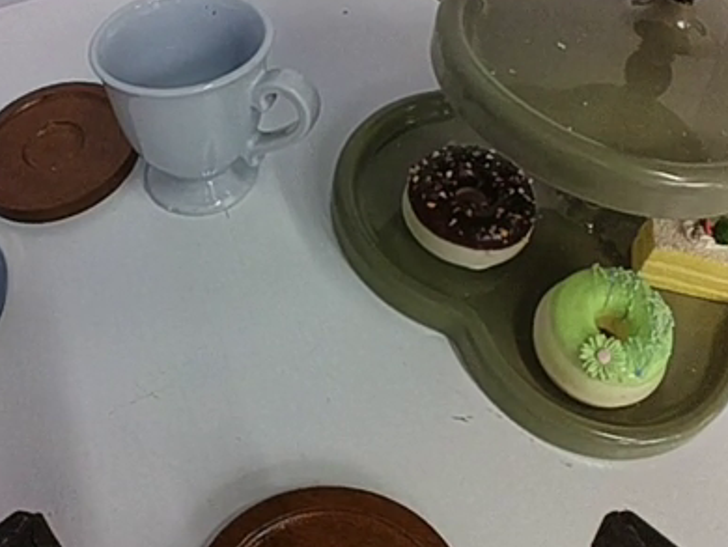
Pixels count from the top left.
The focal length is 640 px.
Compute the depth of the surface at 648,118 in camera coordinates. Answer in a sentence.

The surface at 648,118 appears at a camera distance of 20.4 centimeters.

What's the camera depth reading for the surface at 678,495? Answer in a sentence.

From the viewpoint of this photo, the surface at 678,495 is 26.3 centimeters away.

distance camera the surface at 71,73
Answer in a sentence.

The surface at 71,73 appears at a camera distance of 39.1 centimeters.

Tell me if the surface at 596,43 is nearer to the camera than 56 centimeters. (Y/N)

Y

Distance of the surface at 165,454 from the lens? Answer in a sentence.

The surface at 165,454 is at a depth of 25.9 centimeters.

